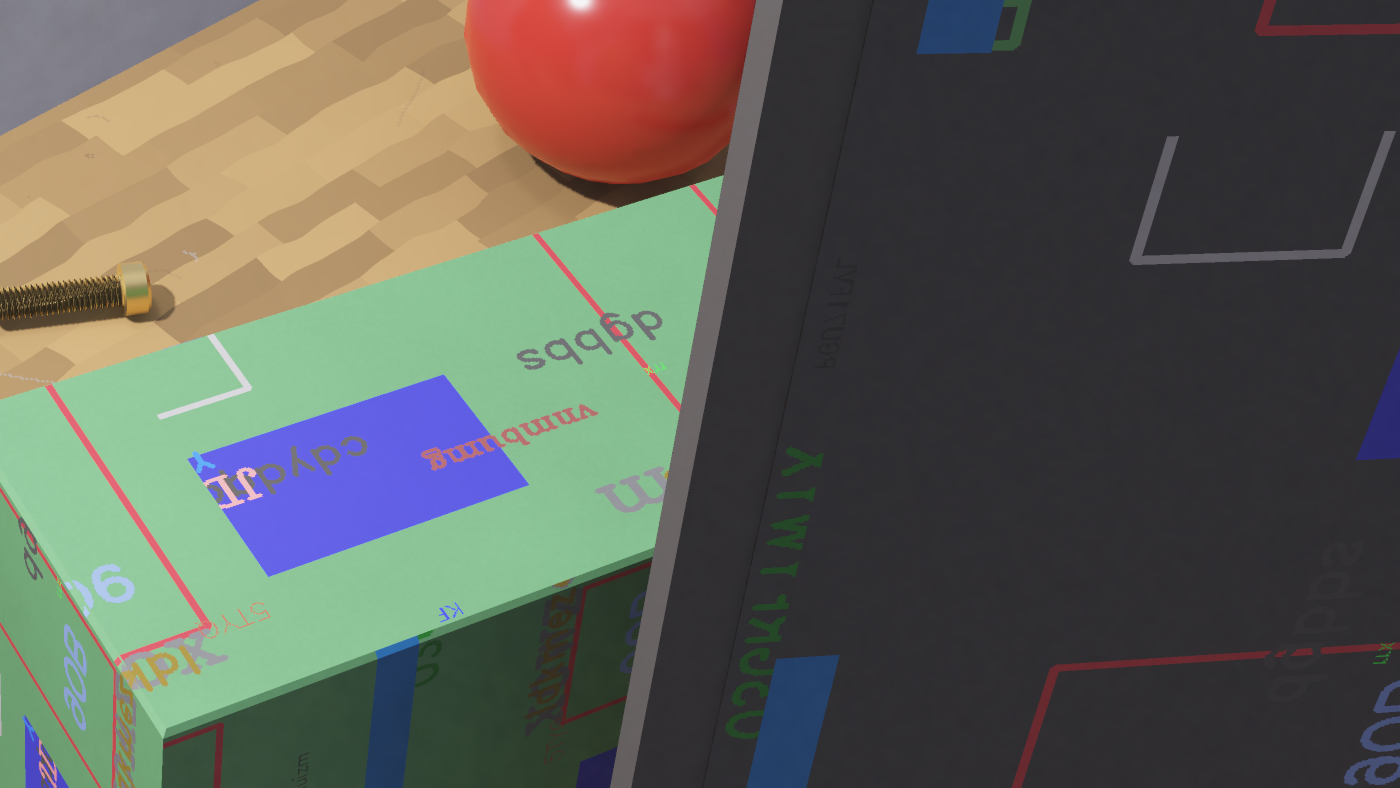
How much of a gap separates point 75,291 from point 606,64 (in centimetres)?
13.6

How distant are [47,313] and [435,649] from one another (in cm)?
34.6

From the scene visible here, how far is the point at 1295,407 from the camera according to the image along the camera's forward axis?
36.7 centimetres

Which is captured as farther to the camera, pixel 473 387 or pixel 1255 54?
pixel 473 387

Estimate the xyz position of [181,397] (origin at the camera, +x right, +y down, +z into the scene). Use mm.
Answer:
(-73, 0, 452)

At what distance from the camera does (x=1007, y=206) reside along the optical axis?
336 millimetres

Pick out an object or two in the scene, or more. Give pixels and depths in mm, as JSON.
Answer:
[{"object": "bolt", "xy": [82, 294], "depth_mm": 751}]

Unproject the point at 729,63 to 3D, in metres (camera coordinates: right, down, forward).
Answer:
(0.007, -0.080, 0.780)

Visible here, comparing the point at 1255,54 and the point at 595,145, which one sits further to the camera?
the point at 595,145

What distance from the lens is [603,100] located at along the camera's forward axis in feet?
2.537

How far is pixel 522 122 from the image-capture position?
788mm

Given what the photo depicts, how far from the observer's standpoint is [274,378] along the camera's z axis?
1.499 feet

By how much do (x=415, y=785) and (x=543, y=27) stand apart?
354 millimetres

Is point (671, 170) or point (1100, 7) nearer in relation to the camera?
point (1100, 7)

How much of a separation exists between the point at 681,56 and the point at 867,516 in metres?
0.418

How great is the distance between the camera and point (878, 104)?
32.2 centimetres

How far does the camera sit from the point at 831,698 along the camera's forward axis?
388 millimetres

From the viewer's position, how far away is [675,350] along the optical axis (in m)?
0.473
